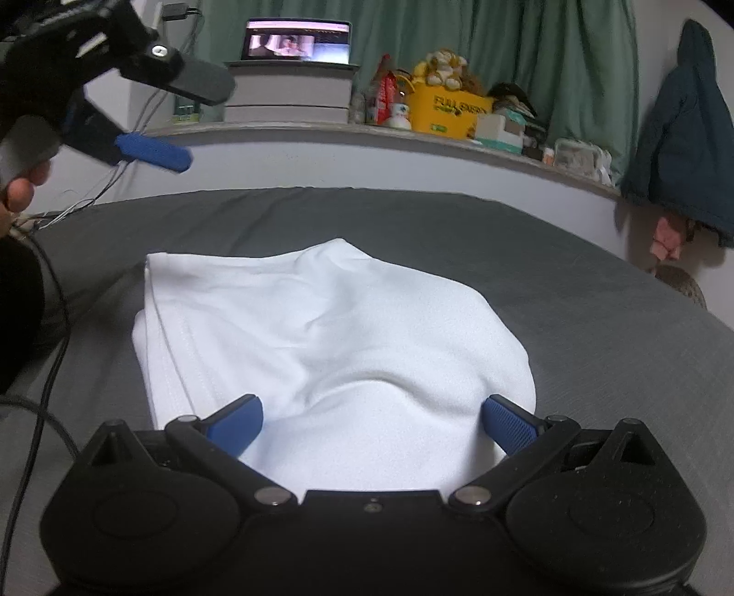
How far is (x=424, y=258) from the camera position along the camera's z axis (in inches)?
14.24

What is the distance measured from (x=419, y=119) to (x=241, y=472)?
1.29 meters

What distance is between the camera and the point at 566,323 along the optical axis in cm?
26.2

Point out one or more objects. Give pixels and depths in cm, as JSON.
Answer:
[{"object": "grey bed", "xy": [596, 349], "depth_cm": 23.1}, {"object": "white garment", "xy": [321, 339], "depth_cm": 15.3}]

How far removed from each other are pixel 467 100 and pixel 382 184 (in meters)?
0.69

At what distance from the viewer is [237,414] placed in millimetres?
105

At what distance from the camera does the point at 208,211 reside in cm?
46.2

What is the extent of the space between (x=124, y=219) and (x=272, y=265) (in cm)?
40.6

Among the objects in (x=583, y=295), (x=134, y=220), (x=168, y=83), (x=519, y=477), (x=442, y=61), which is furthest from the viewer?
(x=442, y=61)

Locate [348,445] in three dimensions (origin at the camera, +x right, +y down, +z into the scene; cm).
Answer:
(-0.9, 4.6, 11.9)

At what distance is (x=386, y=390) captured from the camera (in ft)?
0.43

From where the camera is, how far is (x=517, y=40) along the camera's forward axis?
1216 millimetres

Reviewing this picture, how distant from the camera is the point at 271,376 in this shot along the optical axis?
0.461 feet

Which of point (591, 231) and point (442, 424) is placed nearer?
point (442, 424)

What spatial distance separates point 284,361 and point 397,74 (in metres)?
1.35

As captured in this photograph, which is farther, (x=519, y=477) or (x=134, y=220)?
(x=134, y=220)

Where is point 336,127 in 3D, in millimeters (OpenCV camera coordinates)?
(-78, -401, 633)

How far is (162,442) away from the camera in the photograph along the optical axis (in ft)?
0.25
